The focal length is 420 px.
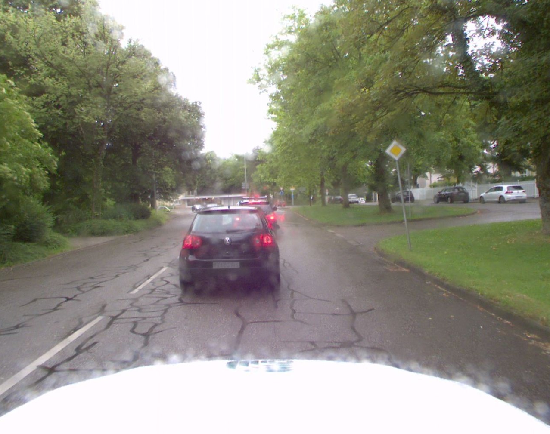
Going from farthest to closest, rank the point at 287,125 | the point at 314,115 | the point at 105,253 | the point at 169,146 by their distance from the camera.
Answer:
the point at 287,125 → the point at 169,146 → the point at 314,115 → the point at 105,253

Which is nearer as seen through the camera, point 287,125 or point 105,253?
point 105,253

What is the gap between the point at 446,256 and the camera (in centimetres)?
985

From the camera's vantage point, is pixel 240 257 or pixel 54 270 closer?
pixel 240 257

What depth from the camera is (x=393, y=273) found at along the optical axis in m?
8.98

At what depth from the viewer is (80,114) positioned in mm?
19408

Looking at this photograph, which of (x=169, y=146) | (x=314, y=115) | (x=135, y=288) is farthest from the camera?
(x=169, y=146)

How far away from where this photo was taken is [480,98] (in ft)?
42.2

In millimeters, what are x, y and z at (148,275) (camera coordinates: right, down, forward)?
(-2760, 1242, 8910)

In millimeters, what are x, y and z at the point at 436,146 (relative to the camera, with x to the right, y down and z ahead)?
(8712, -3797, 23105)

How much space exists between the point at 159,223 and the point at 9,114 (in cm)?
2150

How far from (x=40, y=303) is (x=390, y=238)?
10288mm

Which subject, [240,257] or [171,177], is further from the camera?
[171,177]

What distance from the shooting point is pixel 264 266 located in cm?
670

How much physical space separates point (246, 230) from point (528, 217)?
15701 mm

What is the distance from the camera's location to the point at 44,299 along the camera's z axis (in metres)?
6.84

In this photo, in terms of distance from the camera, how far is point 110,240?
19.7 metres

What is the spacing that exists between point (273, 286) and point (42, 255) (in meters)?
10.2

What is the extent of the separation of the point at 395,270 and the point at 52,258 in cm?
1085

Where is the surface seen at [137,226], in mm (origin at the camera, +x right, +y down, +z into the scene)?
(-8362, 505, 24679)

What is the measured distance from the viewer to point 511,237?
1173cm

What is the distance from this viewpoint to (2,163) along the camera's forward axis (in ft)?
36.3

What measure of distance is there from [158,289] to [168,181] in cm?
4590
